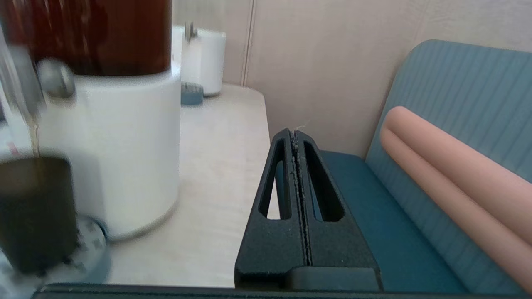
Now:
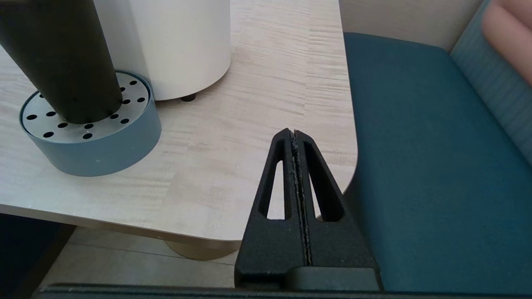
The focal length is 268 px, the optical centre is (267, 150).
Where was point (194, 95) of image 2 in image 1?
[146, 231]
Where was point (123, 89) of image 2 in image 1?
[78, 231]
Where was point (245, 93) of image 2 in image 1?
[191, 222]
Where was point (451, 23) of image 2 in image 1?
[361, 139]
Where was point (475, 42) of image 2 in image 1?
[380, 154]
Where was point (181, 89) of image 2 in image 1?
[133, 223]
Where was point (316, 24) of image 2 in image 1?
[251, 154]
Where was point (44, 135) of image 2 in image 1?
out of view
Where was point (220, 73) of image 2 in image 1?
[169, 204]
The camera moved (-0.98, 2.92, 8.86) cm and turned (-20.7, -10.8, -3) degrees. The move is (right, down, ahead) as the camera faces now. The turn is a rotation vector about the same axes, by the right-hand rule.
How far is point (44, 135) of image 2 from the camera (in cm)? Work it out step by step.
In image 1: out of view, so can't triangulate
Depth by eye ~ 24.1 cm
